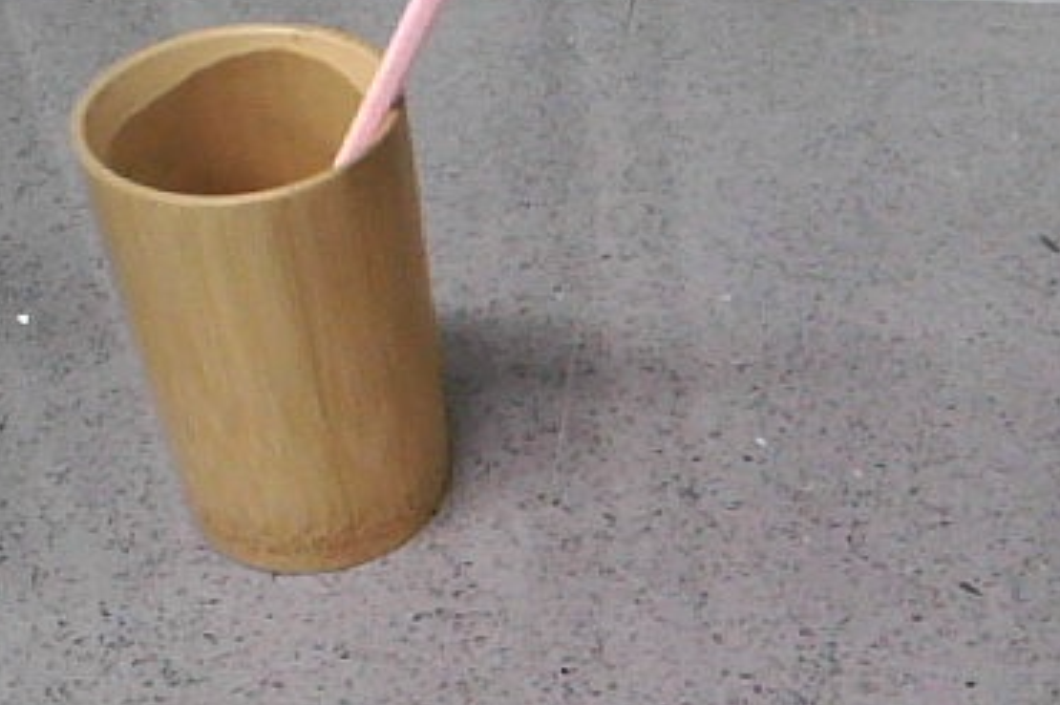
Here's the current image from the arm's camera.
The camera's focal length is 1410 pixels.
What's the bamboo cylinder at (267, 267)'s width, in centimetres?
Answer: ~7.3 centimetres
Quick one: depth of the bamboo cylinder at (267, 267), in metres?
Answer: ~0.320 metres
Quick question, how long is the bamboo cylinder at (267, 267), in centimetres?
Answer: ~14.5 centimetres
